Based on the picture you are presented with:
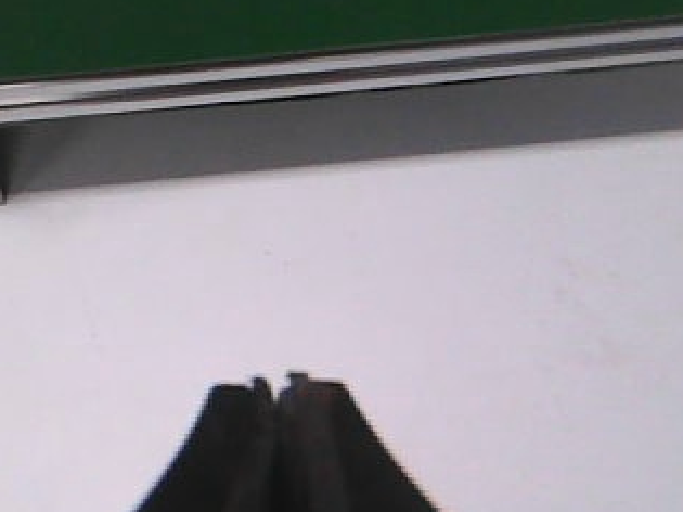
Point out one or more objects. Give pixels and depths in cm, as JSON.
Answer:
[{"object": "bare white counter", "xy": [556, 367], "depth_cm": 34.3}]

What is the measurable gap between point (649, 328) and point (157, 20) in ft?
0.60

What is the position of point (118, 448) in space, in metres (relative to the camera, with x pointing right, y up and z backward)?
(-0.068, -0.058, -0.323)

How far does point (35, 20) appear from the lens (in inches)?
11.78

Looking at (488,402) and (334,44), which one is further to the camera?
(488,402)

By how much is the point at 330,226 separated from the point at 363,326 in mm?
36

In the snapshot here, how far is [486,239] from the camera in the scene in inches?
14.11

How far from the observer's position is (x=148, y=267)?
34.6cm

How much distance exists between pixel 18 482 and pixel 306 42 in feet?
0.51

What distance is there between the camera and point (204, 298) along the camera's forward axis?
13.52 inches

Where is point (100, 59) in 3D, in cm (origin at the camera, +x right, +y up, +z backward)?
(-6.8, 5.6, -29.6)

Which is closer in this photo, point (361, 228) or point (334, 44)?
point (334, 44)

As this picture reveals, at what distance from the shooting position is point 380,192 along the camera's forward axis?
362 mm

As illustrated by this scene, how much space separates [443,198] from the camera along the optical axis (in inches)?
14.29

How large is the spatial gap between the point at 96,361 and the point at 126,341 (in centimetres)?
1.1

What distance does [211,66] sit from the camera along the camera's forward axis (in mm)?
298

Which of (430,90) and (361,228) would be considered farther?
(430,90)

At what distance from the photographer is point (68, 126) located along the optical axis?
362mm
